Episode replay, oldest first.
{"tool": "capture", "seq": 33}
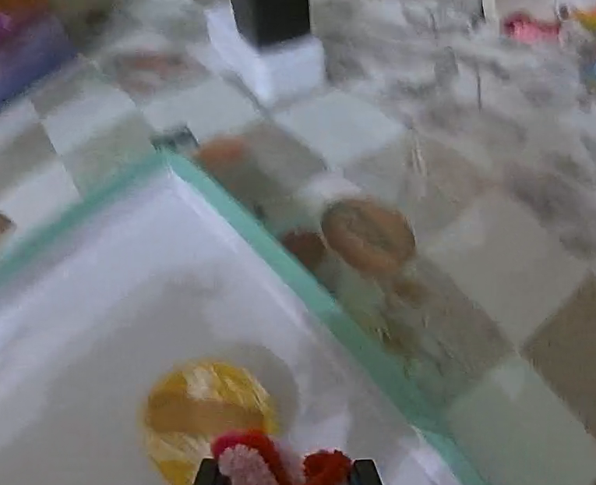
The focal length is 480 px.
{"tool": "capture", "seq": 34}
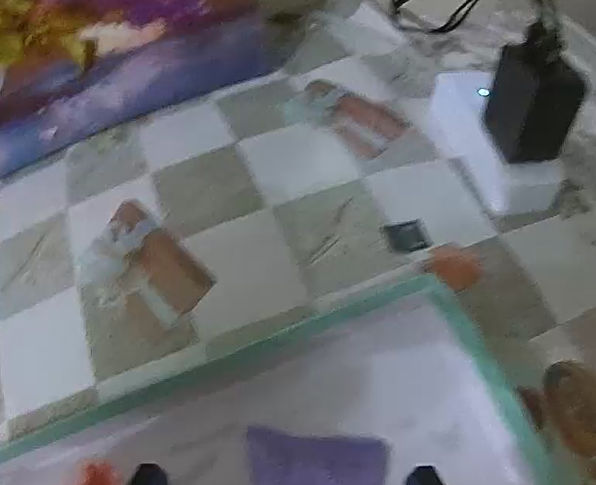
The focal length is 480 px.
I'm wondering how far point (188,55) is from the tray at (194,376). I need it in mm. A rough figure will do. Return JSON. {"answer_mm": 257}
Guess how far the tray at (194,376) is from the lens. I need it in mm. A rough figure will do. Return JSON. {"answer_mm": 206}
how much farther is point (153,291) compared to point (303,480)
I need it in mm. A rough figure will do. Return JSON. {"answer_mm": 84}
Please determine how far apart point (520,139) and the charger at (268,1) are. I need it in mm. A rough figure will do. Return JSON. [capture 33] {"answer_mm": 174}
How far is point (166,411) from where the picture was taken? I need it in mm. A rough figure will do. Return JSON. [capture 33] {"answer_mm": 166}
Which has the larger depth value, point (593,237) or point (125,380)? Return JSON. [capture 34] {"answer": "point (593,237)"}
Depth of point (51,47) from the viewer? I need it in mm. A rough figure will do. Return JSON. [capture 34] {"answer_mm": 304}
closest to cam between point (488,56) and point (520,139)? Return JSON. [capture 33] {"answer": "point (520,139)"}
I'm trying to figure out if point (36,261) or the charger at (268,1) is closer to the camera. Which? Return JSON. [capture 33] {"answer": "point (36,261)"}
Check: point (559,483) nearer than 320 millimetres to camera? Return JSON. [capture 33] {"answer": true}
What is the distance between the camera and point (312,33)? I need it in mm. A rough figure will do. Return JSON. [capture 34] {"answer_mm": 417}
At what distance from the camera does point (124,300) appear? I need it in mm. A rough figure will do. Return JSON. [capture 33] {"answer_mm": 218}
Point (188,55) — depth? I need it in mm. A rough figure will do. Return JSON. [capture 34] {"answer_mm": 351}
